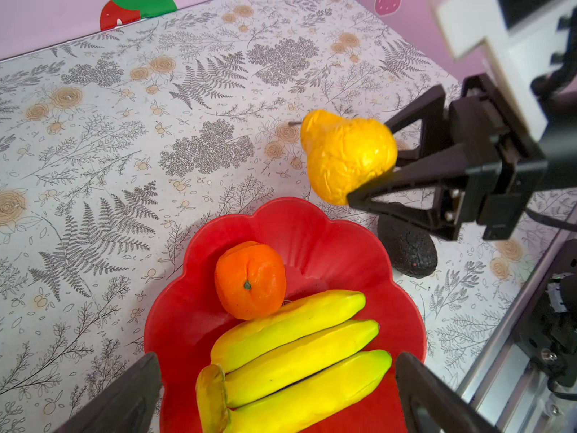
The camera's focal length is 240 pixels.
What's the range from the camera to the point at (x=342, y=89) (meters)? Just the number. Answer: 0.435
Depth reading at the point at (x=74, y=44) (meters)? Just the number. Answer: 0.394
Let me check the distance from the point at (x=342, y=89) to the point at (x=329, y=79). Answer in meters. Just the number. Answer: 0.030
